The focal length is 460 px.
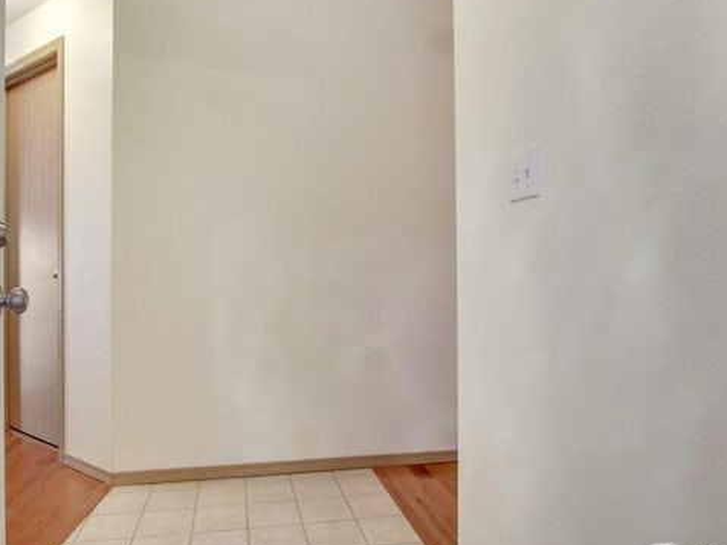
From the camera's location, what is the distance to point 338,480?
223 centimetres

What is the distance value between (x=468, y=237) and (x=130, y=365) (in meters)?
1.65

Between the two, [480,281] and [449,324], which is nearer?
[480,281]

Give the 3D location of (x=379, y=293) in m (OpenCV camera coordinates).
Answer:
(0.07, 0.11, 2.39)

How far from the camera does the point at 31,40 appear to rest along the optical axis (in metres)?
2.27

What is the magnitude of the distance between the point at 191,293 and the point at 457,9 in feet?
5.30

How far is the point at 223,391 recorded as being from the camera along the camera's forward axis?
2175 millimetres

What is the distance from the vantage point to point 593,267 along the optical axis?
0.95m

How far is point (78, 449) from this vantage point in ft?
7.04

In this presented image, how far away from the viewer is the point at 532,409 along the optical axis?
1146mm

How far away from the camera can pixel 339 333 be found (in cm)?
233

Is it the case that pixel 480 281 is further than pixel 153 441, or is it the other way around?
pixel 153 441

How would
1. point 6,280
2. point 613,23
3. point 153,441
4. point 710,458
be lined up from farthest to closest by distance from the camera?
point 6,280, point 153,441, point 613,23, point 710,458

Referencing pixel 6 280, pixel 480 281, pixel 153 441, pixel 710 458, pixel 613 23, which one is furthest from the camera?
pixel 6 280

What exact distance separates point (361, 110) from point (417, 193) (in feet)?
1.70

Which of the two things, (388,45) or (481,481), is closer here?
(481,481)

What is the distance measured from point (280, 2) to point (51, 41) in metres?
1.22

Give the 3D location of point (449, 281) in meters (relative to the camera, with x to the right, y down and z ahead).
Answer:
(0.45, 0.05, 2.49)

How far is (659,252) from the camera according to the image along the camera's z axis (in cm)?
81

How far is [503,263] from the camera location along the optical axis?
1.24 meters

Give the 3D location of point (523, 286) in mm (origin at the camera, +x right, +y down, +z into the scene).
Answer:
(384, 32, 1164)

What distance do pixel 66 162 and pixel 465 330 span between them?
207cm

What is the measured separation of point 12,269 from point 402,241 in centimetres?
229
